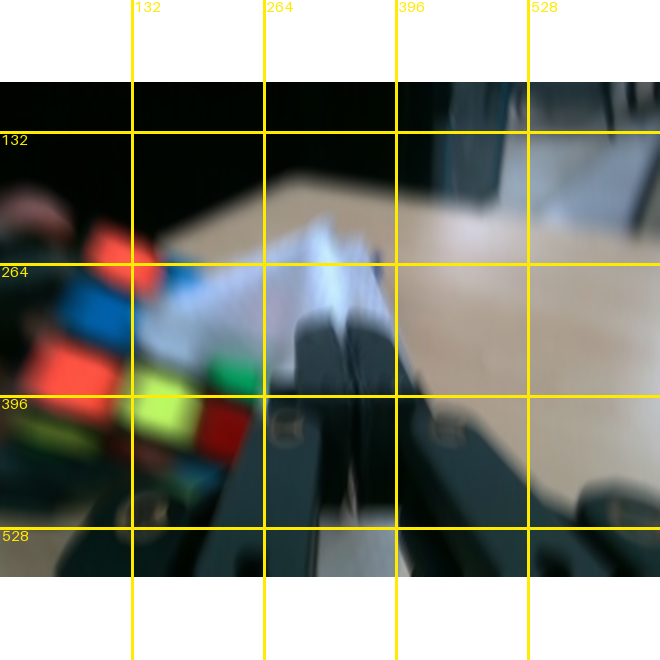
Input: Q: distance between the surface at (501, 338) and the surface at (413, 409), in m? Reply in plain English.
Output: About 0.294 meters, straight-line.
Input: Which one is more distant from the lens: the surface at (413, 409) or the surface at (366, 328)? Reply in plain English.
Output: The surface at (366, 328), I'd say.
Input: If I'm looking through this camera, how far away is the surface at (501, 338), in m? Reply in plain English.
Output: Close to 0.347 meters.
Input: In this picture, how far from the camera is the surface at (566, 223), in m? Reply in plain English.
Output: It's roughly 1.857 meters from the lens.
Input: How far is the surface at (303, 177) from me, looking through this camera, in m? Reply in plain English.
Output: It's 1.580 meters away.
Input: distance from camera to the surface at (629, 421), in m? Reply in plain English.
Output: Roughly 0.276 meters.
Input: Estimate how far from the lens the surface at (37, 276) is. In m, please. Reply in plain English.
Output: Roughly 0.153 meters.
